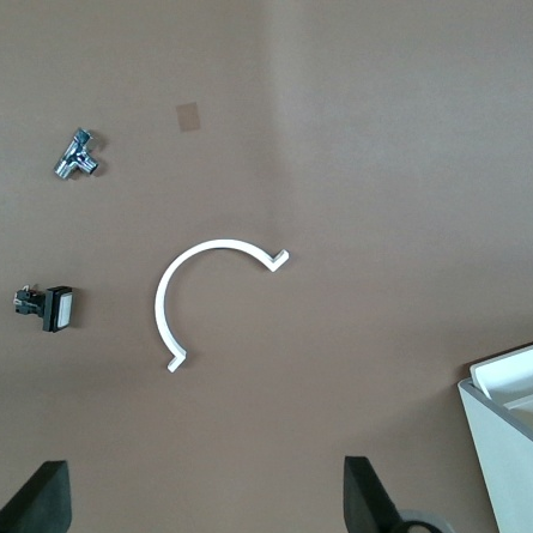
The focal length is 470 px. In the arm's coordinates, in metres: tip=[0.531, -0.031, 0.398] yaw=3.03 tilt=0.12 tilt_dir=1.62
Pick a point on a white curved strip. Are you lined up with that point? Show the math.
White curved strip: at (217, 244)
Going straight down, the gripper lands at: (223, 276)
Error right in the image ≈ -0.006 m
Error up in the image ≈ 0.040 m
Image right, in the arm's axes = (cos(yaw), sin(yaw)) = (cos(3.03), sin(3.03)) = (-0.994, 0.111)
Image up, in the arm's axes = (-sin(yaw), cos(yaw)) = (-0.111, -0.994)
Move = error right · image right + error up · image up = -0.006 · (-0.994, 0.111) + 0.040 · (-0.111, -0.994) = (0.002, -0.040) m
New position = tip + move = (0.531, -0.031) + (0.002, -0.040) = (0.533, -0.071) m
Distance to move = √(0.002² + (-0.040)²) = 0.040 m
Lined up (within 0.02 m)? 0.040 ≥ 0.02, so no
